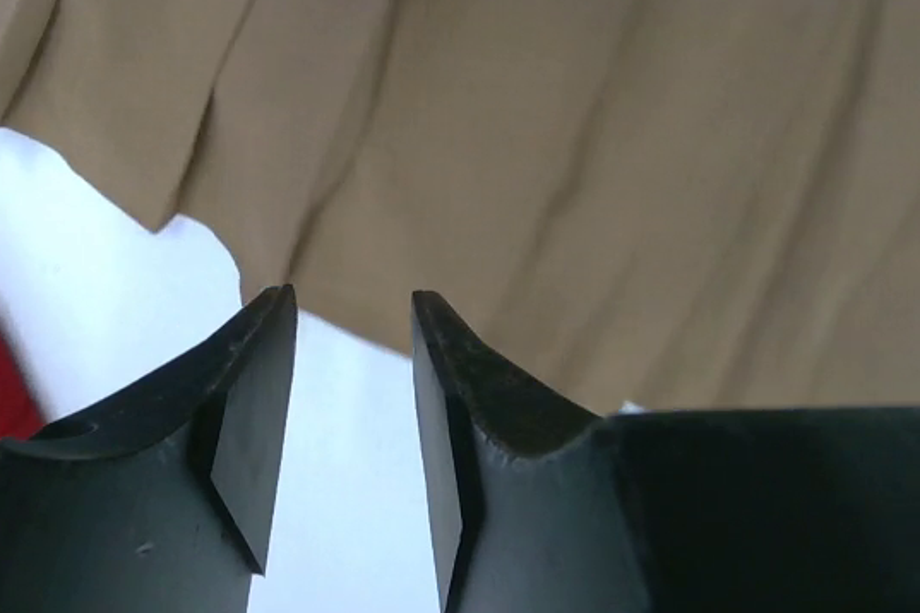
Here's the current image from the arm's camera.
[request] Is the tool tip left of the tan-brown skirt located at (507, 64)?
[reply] yes
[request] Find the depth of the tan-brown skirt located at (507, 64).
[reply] roughly 0.241 metres
